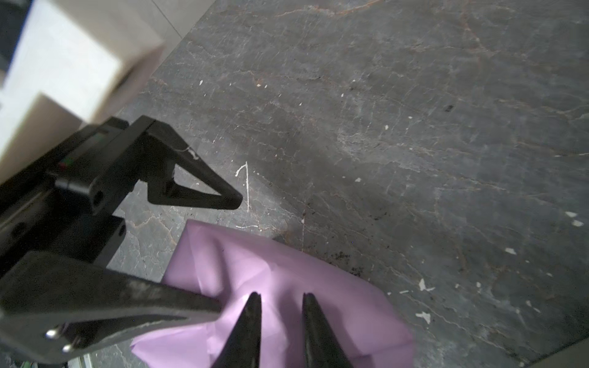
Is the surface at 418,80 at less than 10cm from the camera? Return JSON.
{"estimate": false}
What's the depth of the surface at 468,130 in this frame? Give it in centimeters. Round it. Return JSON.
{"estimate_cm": 21}
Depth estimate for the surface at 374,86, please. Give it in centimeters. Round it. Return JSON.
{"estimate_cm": 26}
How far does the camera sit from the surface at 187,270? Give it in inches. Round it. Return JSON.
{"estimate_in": 5}
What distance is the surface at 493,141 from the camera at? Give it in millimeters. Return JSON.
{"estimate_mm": 204}
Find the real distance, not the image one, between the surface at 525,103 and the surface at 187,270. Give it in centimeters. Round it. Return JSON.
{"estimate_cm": 33}
